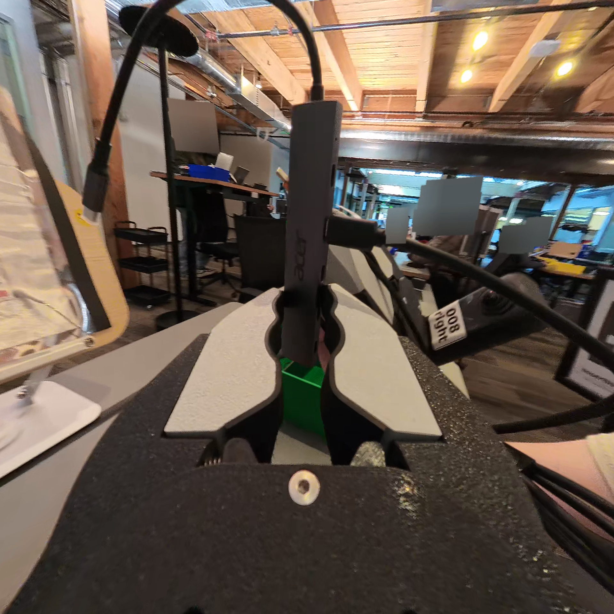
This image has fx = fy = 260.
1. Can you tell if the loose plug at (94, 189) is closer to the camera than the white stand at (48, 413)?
yes
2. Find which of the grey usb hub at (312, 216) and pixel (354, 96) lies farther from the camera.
pixel (354, 96)
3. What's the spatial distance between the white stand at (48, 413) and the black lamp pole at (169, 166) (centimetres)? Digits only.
178.7
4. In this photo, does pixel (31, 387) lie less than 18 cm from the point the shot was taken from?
no
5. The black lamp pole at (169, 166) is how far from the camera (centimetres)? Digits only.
171.0
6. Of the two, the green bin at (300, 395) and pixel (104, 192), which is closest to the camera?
pixel (104, 192)
